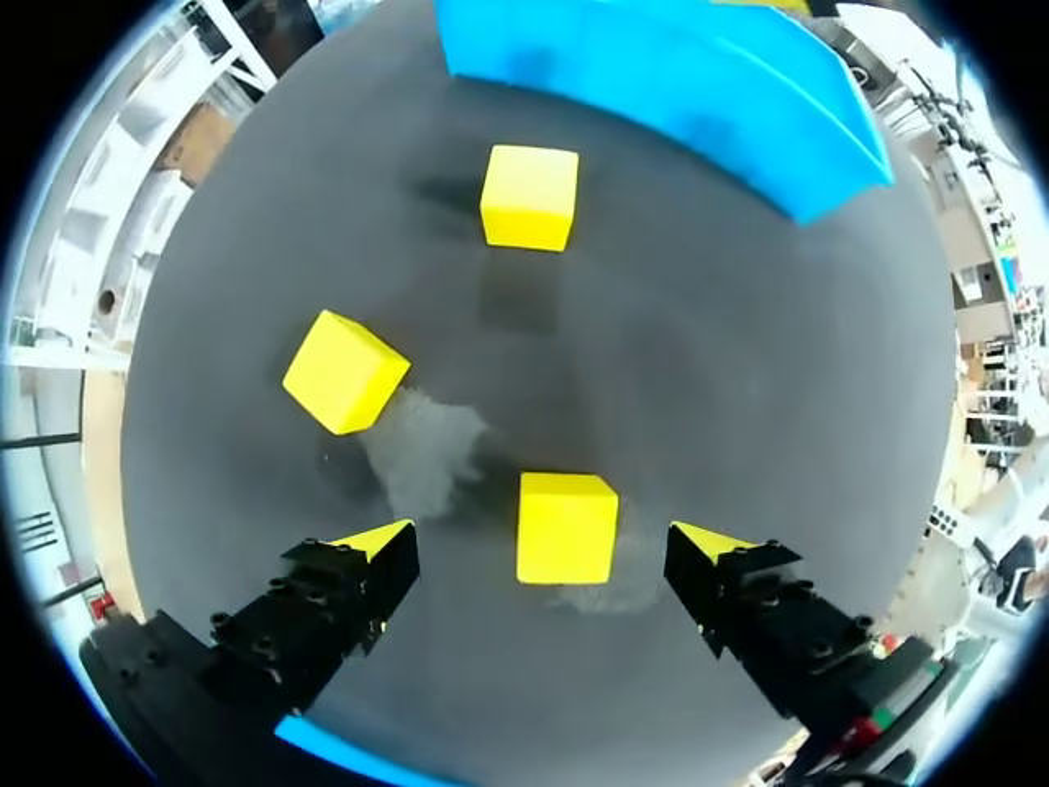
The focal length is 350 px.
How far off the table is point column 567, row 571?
3.1 cm

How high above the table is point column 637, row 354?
0.0 cm

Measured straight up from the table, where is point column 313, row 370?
2.9 cm

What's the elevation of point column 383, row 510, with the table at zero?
0.0 cm

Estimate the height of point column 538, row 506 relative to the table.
3.1 cm

